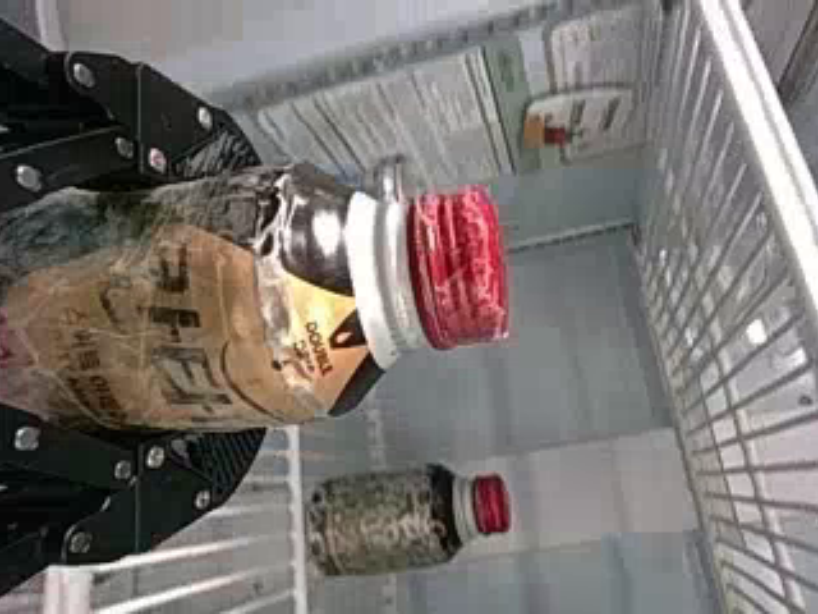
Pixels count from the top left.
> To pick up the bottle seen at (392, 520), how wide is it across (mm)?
About 59 millimeters
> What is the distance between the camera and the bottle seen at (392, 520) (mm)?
About 348 millimeters
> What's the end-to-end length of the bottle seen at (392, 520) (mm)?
About 130 millimeters
